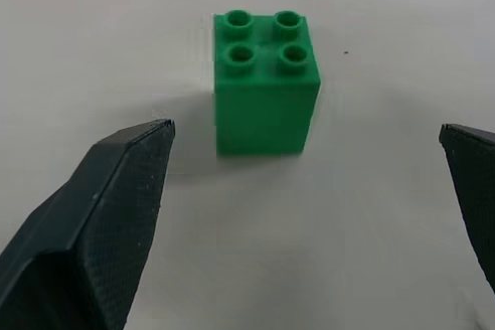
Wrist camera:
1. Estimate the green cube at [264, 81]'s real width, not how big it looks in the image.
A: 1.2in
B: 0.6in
A
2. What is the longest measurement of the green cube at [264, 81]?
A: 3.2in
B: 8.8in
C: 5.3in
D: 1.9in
D
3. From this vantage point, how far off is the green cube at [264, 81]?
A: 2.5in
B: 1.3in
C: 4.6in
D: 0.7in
C
